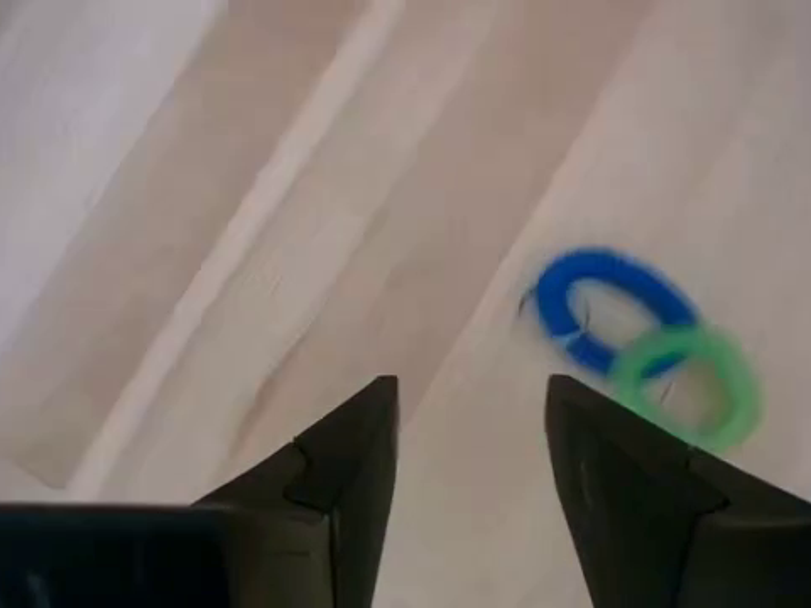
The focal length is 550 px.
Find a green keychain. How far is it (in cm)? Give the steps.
Position in the image: (696, 343)
Edges: (629, 345), (759, 418)
Apparent size = √((759 − 629)² + (418 − 345)²) = 149 px
Physical size ≈ 5.1 cm
Depth = focal length × physical size ÷ apparent size = 550 × 5.1 ÷ 149 = 18.8 cm
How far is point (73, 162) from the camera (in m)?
0.204
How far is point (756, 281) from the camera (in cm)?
19.8
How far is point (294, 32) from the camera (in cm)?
20.8
